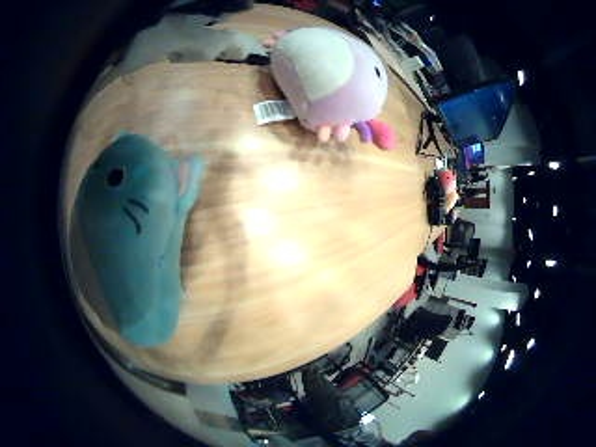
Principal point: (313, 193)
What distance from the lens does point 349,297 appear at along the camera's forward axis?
182mm

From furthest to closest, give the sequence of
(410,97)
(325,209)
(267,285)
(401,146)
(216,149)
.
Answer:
(410,97) > (401,146) > (325,209) > (267,285) > (216,149)

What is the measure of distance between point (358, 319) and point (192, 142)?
34.1 centimetres

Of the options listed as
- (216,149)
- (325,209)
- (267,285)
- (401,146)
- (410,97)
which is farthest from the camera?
(410,97)

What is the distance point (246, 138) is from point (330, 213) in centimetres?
11.9

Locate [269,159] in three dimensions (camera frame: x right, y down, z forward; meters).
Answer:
(-0.041, -0.042, 0.127)

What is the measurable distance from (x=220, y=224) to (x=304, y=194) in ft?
0.279

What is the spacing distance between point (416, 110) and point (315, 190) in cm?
70.6

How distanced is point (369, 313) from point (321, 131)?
1.028ft

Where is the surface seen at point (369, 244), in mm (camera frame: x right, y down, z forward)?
(88, 63, 200)

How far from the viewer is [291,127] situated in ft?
0.450

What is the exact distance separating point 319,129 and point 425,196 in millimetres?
556

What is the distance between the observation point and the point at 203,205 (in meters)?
0.099

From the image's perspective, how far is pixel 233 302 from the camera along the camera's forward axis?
0.352 feet

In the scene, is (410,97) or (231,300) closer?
(231,300)

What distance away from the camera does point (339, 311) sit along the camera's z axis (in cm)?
17.5

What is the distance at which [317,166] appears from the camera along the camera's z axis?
0.502 feet

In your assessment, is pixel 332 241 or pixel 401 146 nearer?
pixel 332 241

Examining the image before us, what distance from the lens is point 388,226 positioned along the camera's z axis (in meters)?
0.225

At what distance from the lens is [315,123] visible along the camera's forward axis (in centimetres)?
10.8

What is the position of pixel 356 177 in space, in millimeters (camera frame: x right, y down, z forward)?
(61, -35, 184)

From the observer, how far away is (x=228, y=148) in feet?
0.354
